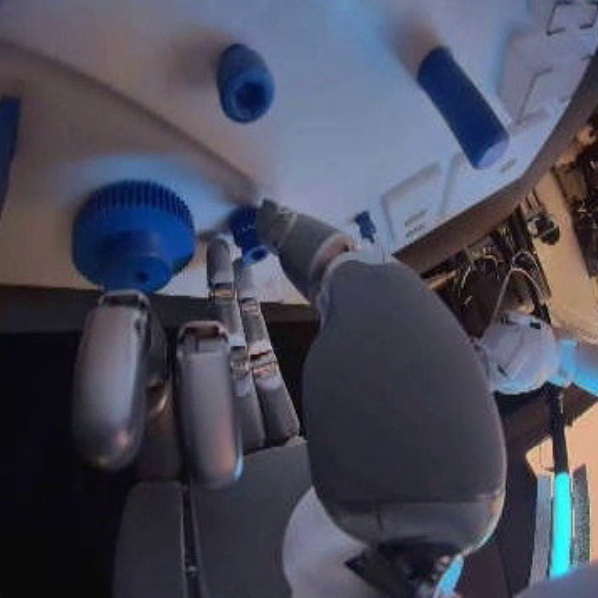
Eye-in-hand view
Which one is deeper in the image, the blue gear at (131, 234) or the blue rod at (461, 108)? The blue gear.
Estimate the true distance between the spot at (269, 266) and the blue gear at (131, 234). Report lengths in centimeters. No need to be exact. 12 cm.
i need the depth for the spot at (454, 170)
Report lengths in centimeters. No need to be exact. 15 cm.
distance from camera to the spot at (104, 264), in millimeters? 78 mm.
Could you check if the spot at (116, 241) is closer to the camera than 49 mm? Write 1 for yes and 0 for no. 0
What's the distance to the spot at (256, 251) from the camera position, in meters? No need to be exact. 0.13 m.
